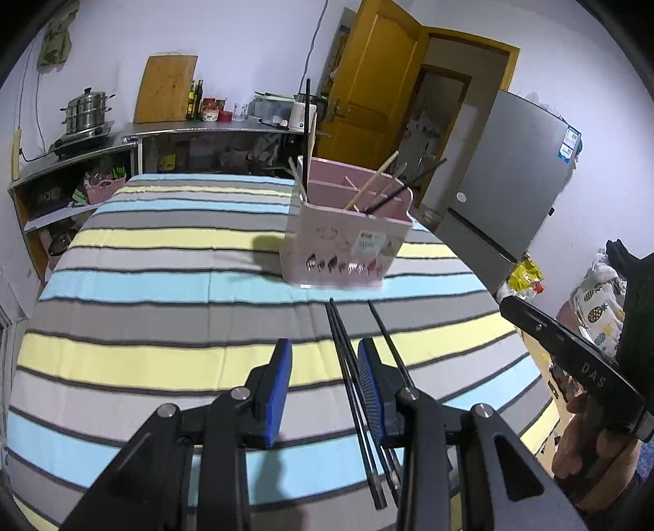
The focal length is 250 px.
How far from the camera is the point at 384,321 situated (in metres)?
0.306

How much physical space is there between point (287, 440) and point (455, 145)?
10.739 feet

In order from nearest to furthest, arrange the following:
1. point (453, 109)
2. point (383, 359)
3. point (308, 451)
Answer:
1. point (308, 451)
2. point (383, 359)
3. point (453, 109)

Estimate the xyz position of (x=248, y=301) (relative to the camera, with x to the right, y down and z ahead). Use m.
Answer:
(-0.084, 0.023, 0.272)

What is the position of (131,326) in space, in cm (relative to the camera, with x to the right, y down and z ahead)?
(-19.7, 4.7, 20.1)

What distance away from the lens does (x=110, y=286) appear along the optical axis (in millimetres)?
220

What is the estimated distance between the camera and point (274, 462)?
15.6 centimetres

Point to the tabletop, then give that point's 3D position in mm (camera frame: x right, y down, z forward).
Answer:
[143, 319], at (-187, 40, 211)

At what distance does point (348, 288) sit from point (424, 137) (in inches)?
165.63

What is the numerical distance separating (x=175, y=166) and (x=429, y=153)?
379.3 cm

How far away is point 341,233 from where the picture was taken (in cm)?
27.8

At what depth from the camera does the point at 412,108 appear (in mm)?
2833

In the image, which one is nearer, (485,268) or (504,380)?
(504,380)

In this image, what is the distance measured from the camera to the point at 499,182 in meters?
0.932

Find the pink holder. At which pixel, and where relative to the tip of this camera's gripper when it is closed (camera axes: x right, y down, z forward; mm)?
[348, 241], offset (29, -80, 159)

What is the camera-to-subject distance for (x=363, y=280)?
0.338m

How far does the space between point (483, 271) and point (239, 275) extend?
4.068 ft

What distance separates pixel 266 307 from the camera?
0.274 meters

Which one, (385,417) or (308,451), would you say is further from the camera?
(308,451)
